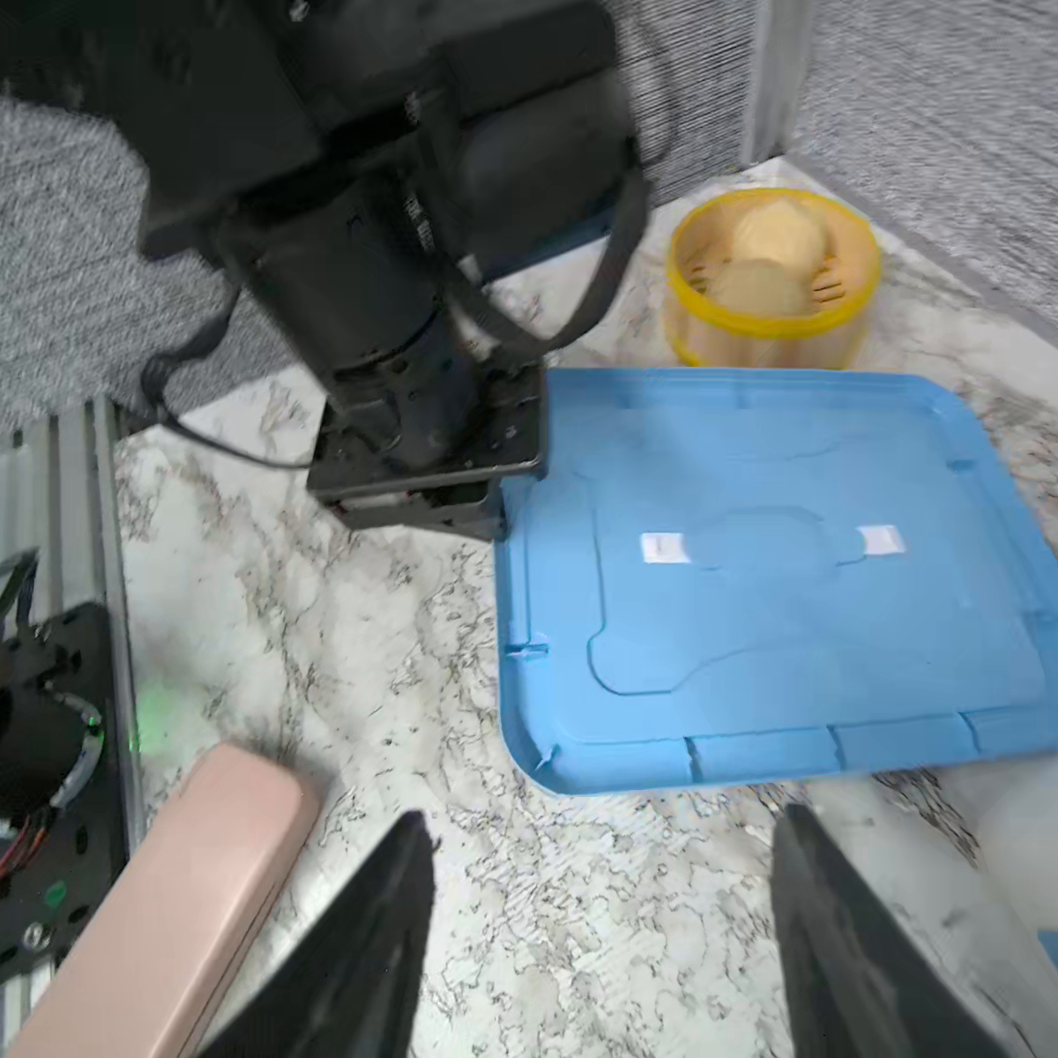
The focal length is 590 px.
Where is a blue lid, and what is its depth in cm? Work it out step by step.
Position in the image: (782, 585)
Edges: (791, 370), (804, 776)
Size in pixels = sqrt((804 - 791)**2 + (776 - 370)**2) = 406 px
Physical size ~ 24.2 cm
Depth = focal length * physical size / size in pixels = 590 * 24.2 / 406 = 35.2 cm
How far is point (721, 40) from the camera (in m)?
0.604
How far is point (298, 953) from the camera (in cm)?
6.7
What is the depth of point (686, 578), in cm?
32.9
